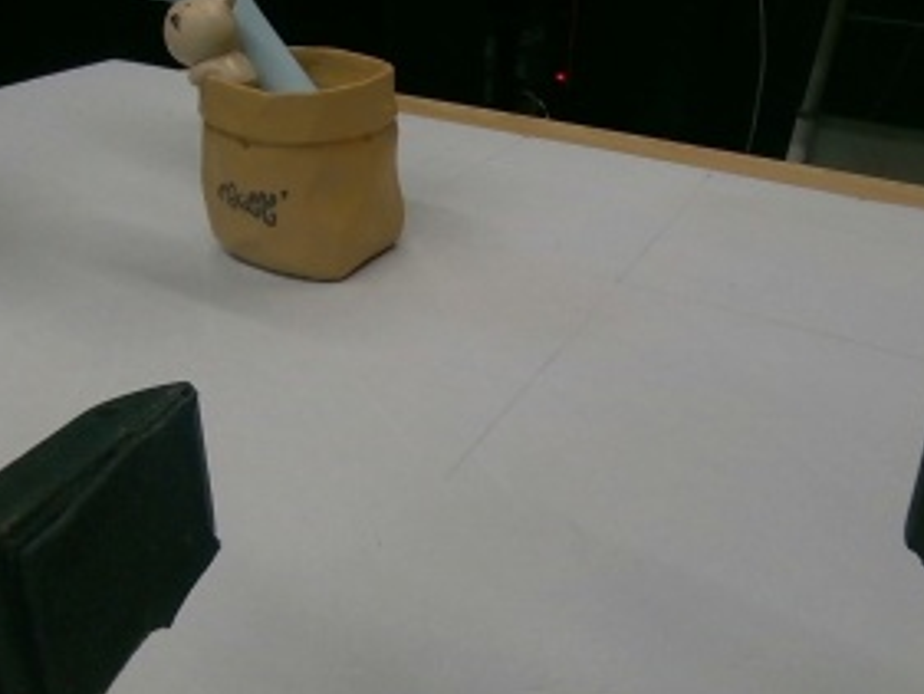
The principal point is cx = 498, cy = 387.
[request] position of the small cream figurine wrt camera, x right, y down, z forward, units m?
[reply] [-0.110, -0.129, 0.257]
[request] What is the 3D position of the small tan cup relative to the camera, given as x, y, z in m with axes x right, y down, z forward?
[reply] [-0.074, -0.088, 0.264]
